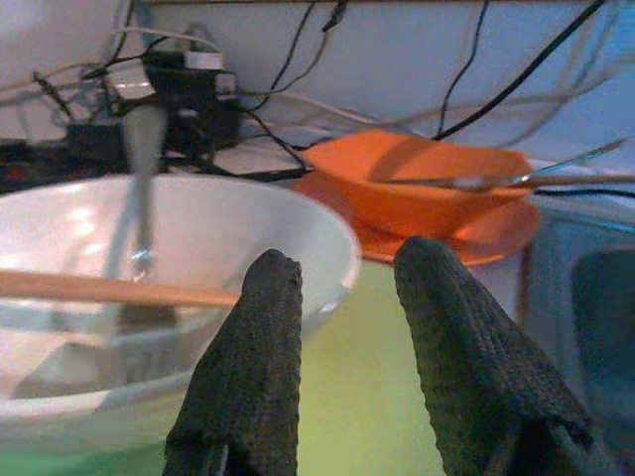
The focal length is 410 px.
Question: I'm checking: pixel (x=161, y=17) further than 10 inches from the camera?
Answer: yes

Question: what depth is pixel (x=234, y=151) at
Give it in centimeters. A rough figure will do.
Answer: 56 centimeters

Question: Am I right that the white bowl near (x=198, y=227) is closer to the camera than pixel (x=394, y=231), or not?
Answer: yes

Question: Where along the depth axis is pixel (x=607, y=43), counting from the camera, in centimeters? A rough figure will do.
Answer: 37 centimeters

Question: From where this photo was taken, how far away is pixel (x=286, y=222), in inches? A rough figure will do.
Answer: 8 inches

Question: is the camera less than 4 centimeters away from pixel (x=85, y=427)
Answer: no

